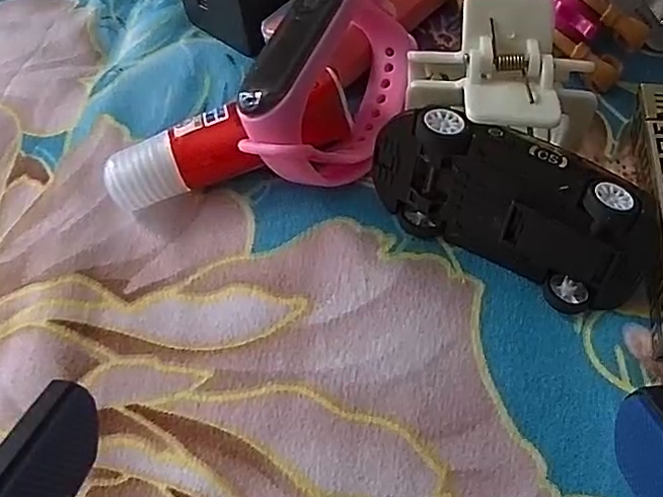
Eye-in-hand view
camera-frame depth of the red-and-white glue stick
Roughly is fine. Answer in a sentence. Along the camera's viewing axis, the red-and-white glue stick is 17 cm out.
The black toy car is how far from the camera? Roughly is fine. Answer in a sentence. Looking through the camera, the black toy car is about 14 cm away.
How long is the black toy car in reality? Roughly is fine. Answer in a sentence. The actual length of the black toy car is close to 8 cm.
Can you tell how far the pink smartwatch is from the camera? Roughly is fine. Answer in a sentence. From the viewpoint of this photo, the pink smartwatch is 16 cm away.
